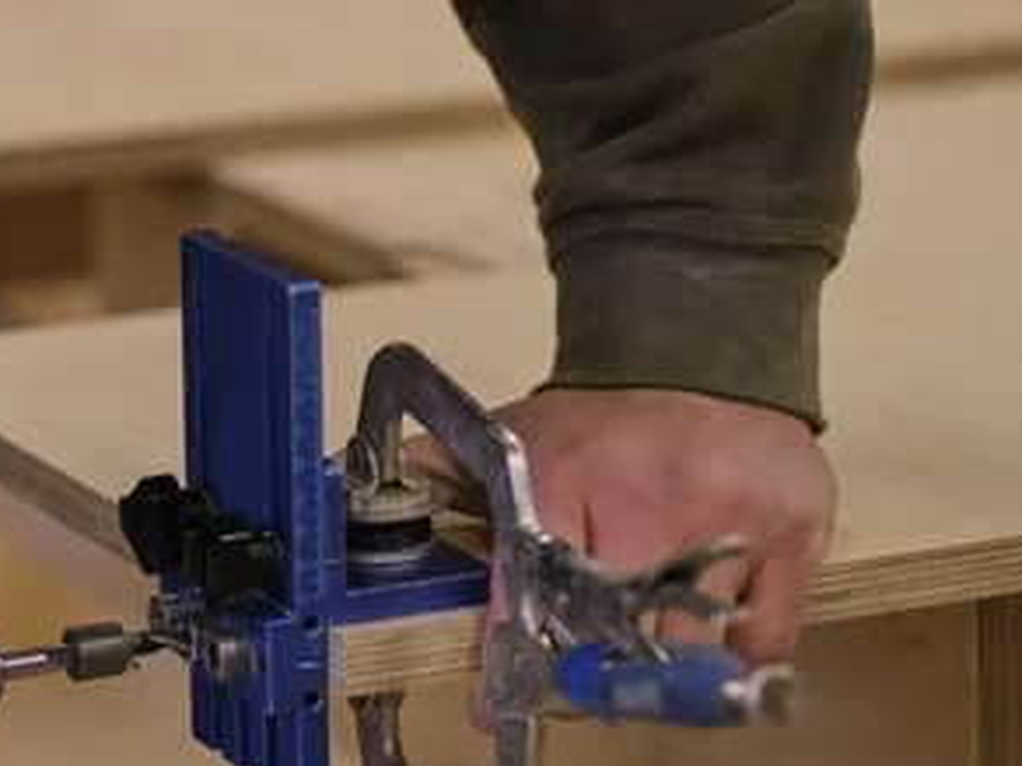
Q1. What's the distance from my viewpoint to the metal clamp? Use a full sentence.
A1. The range from the camera to the metal clamp is 1.58 metres.

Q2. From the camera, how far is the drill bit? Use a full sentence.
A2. The drill bit appears at a camera distance of 1.63 metres.

